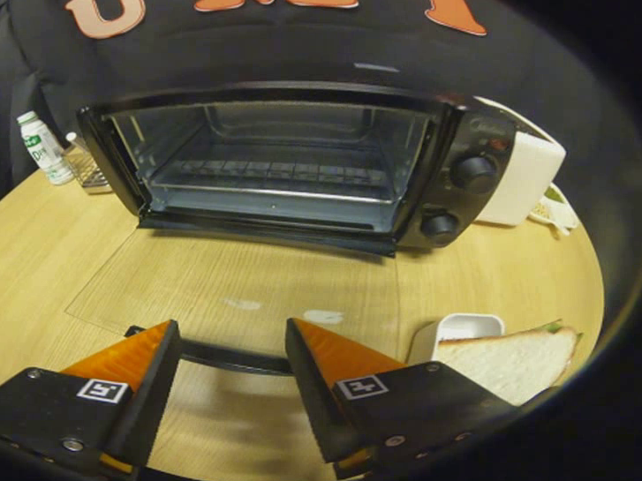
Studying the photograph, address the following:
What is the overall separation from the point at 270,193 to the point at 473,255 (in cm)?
26.1

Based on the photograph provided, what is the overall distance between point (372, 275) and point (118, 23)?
3.117ft

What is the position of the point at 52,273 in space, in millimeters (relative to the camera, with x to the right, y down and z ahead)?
(-372, 63, 278)

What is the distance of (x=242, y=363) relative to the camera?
23.0cm

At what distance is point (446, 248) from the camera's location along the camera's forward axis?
319 millimetres

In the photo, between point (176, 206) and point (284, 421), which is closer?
point (284, 421)

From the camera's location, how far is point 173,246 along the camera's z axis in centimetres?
31.7

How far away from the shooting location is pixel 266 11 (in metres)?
0.457

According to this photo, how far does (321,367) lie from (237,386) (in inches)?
6.14

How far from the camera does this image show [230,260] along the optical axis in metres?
0.307

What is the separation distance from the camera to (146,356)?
95 millimetres

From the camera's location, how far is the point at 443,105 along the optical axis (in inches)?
6.33

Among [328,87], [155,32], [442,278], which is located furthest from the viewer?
[155,32]

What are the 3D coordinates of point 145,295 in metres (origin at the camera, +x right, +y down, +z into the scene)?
(-0.190, 0.074, 0.273)

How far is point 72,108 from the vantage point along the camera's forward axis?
2.284 ft

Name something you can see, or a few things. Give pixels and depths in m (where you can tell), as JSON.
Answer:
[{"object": "toaster oven", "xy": [277, 162], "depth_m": 0.378}, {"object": "sandwich", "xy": [511, 361]}, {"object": "glass door", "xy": [224, 286]}, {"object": "tabletop", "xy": [30, 268], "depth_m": 0.278}, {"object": "door handle", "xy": [233, 358], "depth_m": 0.234}, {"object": "white dish", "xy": [458, 328]}]

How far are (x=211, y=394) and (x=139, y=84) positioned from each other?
0.946 m

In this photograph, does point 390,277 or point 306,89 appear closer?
point 306,89
